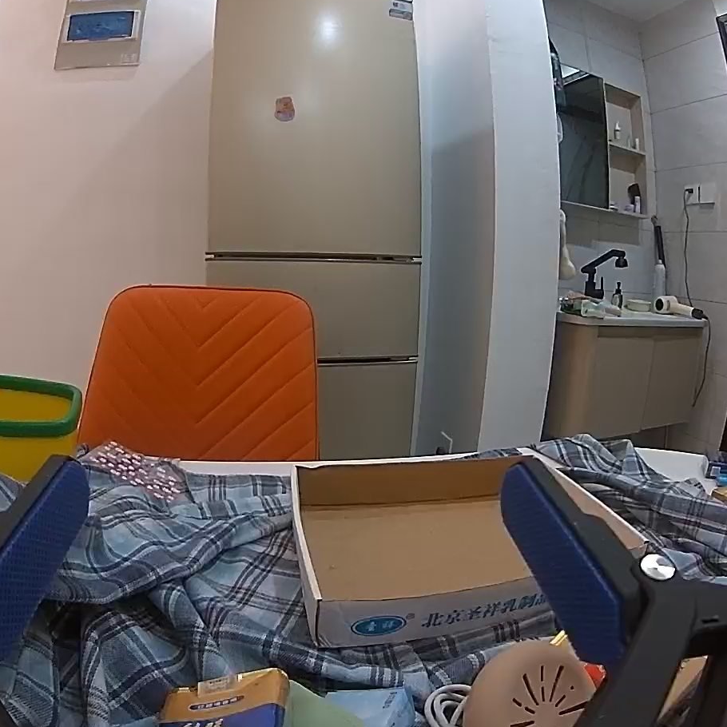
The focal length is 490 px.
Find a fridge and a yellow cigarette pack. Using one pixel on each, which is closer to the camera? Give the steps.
Fridge: at (313, 117), depth ≈ 108.8 cm
Yellow cigarette pack: at (215, 716), depth ≈ 14.9 cm
Compare the depths: 14.9 < 108.8
Answer: yellow cigarette pack
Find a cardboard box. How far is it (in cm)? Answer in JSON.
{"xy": [406, 550], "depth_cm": 34.0}
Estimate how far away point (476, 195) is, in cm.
135.3
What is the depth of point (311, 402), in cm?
68.5
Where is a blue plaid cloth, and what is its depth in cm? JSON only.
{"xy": [184, 589], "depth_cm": 26.3}
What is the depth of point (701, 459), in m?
0.454
